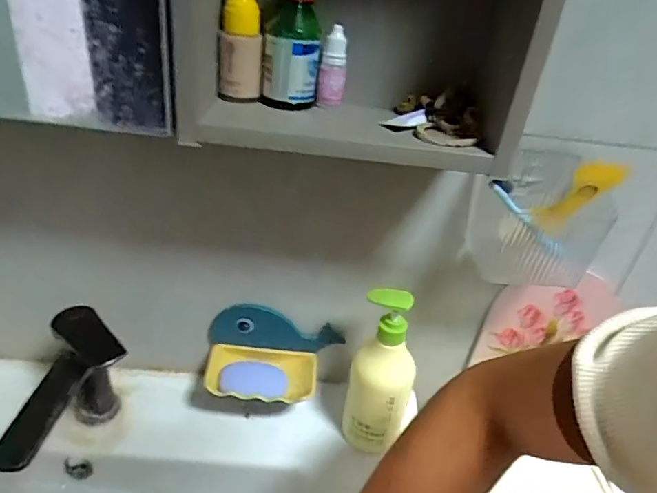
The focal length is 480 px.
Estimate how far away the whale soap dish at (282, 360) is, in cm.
56.8
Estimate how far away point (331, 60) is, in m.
0.389
